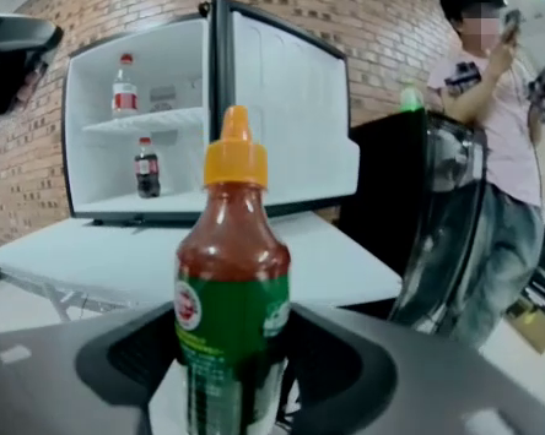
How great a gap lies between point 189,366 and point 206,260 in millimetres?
64

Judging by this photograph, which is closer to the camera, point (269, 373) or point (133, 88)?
point (269, 373)

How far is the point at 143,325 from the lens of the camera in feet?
0.201

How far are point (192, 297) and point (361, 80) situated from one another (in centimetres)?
99.9

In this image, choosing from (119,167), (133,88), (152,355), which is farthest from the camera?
(119,167)

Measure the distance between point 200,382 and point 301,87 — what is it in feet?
1.638

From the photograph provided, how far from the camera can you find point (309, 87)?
0.392 meters

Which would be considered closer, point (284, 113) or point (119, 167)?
point (284, 113)

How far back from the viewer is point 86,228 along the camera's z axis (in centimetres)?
31.6

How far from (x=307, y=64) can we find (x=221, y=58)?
9.19 inches

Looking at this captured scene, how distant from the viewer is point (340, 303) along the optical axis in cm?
20.2

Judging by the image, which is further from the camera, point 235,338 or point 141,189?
point 141,189

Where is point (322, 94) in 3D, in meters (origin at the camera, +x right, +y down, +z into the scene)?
(0.135, -0.301, 0.419)

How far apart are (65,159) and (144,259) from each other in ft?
1.225

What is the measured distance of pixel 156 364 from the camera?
6.8 cm

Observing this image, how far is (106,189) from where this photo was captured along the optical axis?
0.409 m

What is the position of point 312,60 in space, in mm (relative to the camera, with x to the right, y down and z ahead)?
(116, -379, 381)

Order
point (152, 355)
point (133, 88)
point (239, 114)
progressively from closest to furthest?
1. point (152, 355)
2. point (239, 114)
3. point (133, 88)

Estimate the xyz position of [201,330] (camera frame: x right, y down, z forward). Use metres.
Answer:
(-0.030, 0.052, 0.072)

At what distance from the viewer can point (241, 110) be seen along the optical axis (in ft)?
0.323

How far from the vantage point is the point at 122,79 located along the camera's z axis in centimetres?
27.8

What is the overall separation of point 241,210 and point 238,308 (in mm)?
45

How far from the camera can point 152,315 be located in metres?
0.072
